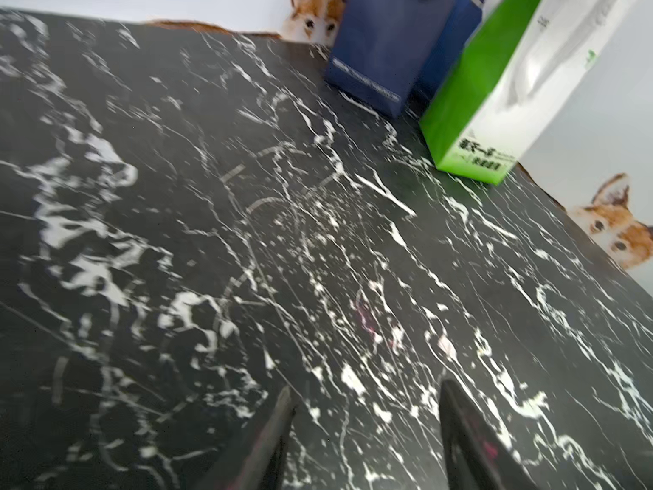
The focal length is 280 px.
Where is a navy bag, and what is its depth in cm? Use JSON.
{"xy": [392, 24], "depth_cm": 33.8}
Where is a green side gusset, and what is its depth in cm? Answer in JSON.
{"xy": [477, 70], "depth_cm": 34.3}
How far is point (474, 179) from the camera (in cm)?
43.1
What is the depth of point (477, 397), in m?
0.225
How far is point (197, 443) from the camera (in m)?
0.142
